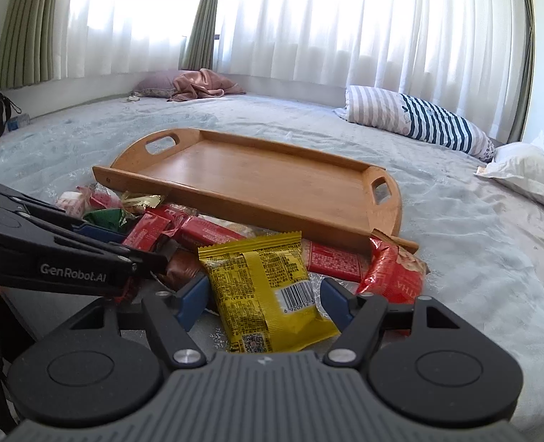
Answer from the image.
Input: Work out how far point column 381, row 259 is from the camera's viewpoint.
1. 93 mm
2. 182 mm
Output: 2
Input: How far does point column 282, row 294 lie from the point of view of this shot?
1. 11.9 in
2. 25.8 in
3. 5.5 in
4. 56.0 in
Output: 3
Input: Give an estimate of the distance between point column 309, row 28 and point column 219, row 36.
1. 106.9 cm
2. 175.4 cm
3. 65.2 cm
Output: 3
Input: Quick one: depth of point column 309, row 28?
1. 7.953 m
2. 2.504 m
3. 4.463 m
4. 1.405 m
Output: 4
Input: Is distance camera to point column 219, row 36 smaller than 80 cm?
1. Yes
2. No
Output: 2
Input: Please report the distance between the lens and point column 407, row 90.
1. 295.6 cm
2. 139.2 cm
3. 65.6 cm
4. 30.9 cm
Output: 2
